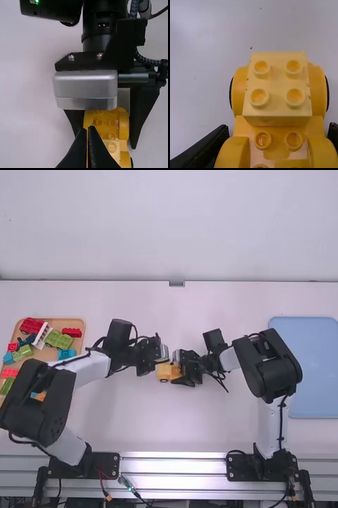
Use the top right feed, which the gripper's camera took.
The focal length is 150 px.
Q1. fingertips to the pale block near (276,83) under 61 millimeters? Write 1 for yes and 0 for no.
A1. 1

